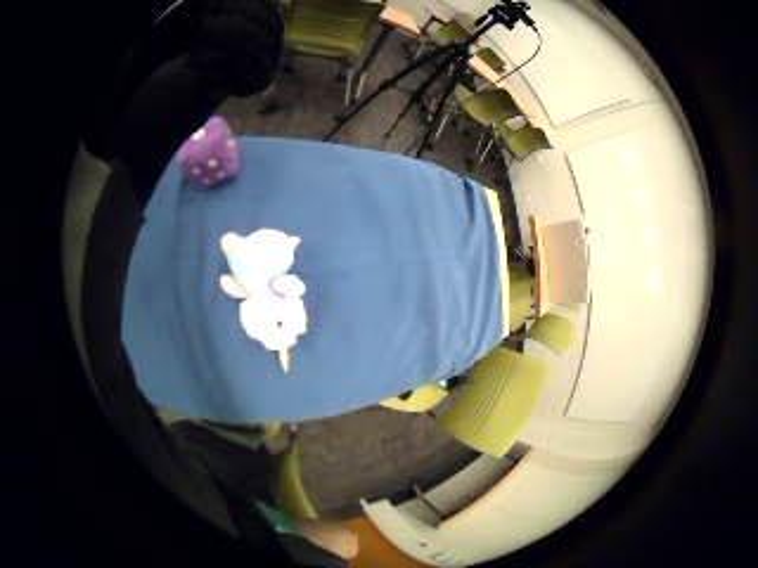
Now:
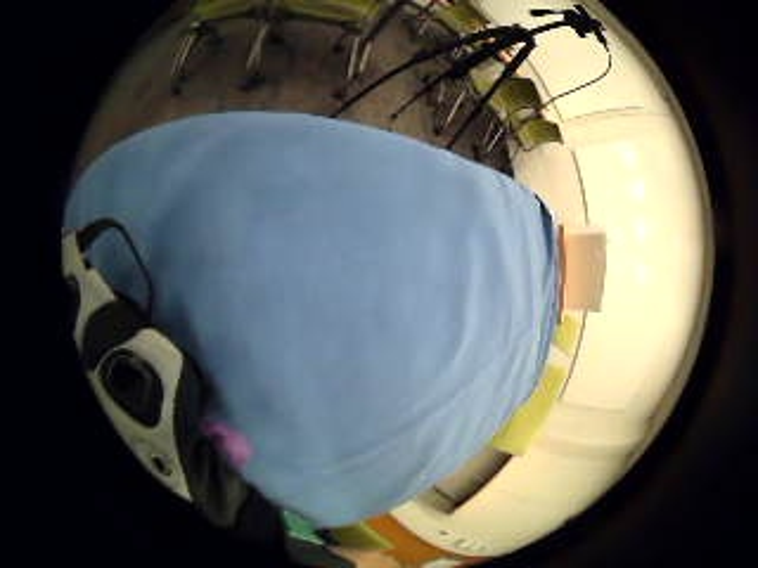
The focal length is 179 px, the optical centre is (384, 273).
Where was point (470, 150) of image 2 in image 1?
[462, 163]
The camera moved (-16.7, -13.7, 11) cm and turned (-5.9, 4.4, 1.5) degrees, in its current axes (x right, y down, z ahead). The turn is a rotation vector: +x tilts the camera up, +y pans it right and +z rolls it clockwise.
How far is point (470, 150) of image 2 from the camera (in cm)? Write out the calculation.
Same point in image 1: (462, 163)
Lens distortion: too large to triangulate
Estimated depth ~ 141.2 cm
